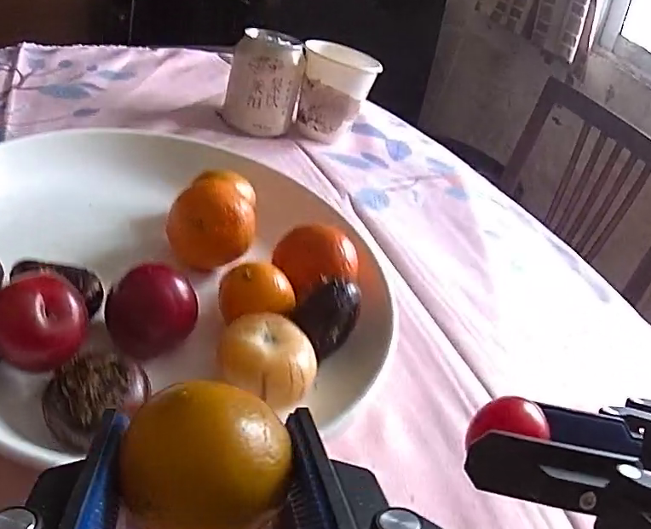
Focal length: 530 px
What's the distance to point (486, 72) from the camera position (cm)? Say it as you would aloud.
One hundred fifty-three centimetres.
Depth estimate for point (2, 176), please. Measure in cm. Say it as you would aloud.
Twenty-six centimetres.
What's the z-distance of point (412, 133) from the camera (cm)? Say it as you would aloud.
Fifty-seven centimetres.
